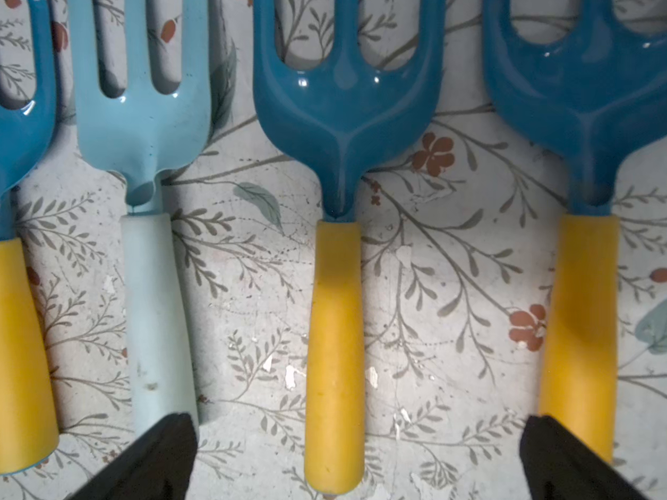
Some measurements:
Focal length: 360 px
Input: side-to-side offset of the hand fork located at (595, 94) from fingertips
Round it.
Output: Right 0.08 m.
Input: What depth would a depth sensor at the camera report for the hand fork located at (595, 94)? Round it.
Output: 0.12 m.
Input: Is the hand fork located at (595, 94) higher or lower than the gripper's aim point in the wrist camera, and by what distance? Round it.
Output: Up 0.07 m.
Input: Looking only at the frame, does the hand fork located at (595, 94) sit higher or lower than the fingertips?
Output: Higher.
